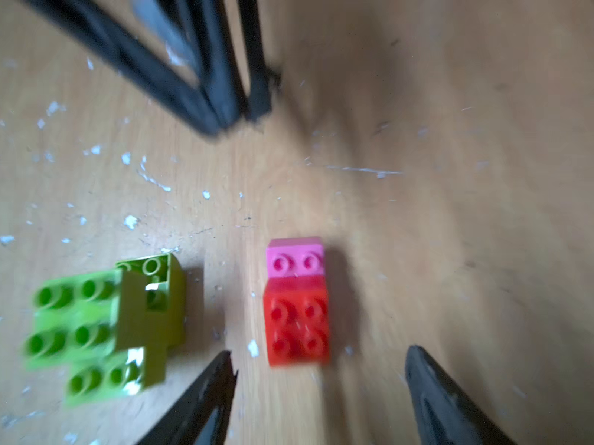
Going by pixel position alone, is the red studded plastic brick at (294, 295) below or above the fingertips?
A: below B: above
B
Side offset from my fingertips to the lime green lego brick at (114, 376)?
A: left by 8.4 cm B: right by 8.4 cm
A
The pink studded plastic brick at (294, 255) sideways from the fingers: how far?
Left by 1.2 cm.
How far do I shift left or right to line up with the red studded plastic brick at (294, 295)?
Left by 1.0 cm.
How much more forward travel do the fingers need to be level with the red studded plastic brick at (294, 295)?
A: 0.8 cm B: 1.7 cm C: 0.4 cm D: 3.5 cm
D
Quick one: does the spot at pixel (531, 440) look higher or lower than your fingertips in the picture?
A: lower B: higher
A
